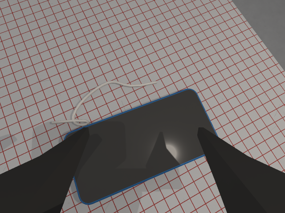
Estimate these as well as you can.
Tell me how far into the scene point (57, 100) sits, measured from the camera. In cm, please. Leave out the unit. Answer: 19.4
Tell me how far into the scene the phone at (140, 145) sits, measured from the camera. In cm, please. Leave out the unit. Answer: 17.8
Tell me how far into the scene point (109, 39) sits, measured from the camera. In cm, please. Leave out the unit. Answer: 21.6
Tell me how far into the scene point (181, 81) sits, measured from the camera. In cm, please. Leave out the unit. Answer: 20.6
Tell me how far into the scene point (266, 23) sits, measured from the camera. In cm, please. Leave out the unit. Answer: 136.7
Tell me how far into the scene point (53, 136) sits, measured from the camera. In cm, please. Leave out the unit. Answer: 18.5
